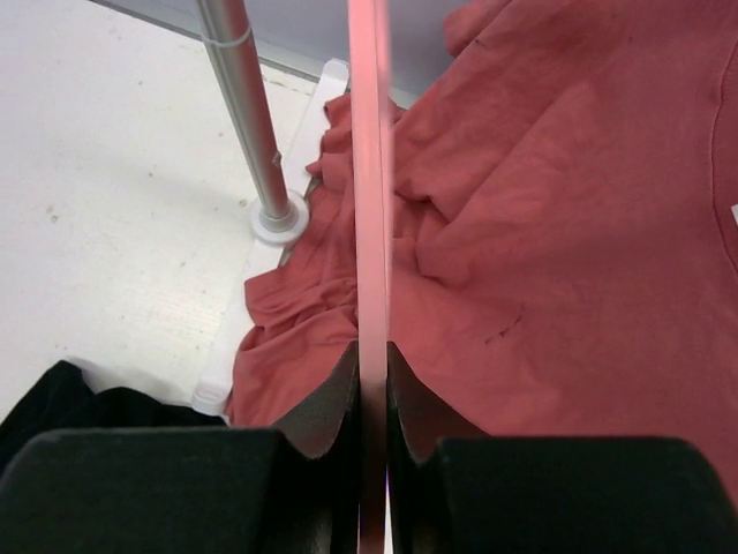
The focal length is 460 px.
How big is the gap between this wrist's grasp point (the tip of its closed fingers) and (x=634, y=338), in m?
0.173

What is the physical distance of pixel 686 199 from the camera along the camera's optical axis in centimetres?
22.1

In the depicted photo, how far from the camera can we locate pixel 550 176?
0.328 m

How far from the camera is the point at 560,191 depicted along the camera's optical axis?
0.317 metres

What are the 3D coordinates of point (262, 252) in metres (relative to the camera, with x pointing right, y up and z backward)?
(-0.108, 0.030, -0.424)

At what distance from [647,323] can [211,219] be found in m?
0.383

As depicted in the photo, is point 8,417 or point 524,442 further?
point 8,417

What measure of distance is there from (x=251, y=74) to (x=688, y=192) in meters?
0.227

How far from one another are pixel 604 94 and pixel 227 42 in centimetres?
22.6

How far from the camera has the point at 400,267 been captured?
1.358 ft

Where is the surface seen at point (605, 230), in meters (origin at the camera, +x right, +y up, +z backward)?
(0.137, 0.032, -0.272)

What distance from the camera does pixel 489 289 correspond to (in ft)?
1.223

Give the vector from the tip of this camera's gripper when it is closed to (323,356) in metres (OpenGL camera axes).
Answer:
(-0.048, -0.047, -0.258)

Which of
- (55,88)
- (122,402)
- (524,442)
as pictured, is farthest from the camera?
(55,88)

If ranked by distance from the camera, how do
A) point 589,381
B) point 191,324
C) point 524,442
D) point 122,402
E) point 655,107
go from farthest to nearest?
point 191,324
point 122,402
point 589,381
point 655,107
point 524,442

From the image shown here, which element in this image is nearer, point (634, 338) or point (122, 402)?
point (634, 338)

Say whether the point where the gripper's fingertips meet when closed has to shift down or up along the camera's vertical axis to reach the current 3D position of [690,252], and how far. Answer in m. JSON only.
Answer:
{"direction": "up", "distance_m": 0.033}

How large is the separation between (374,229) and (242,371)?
1.026 ft

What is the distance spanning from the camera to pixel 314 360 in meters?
0.406

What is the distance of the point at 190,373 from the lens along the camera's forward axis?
1.350ft

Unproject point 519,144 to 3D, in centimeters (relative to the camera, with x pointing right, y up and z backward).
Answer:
(10.7, 10.6, -34.3)

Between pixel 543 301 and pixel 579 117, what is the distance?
0.418 ft

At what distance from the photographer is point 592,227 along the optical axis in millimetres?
283

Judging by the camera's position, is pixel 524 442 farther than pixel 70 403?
No

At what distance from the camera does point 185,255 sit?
0.438 meters

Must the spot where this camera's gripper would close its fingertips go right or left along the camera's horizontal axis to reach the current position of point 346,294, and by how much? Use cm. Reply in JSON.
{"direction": "left", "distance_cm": 2.7}

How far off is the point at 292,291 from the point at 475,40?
0.836 ft
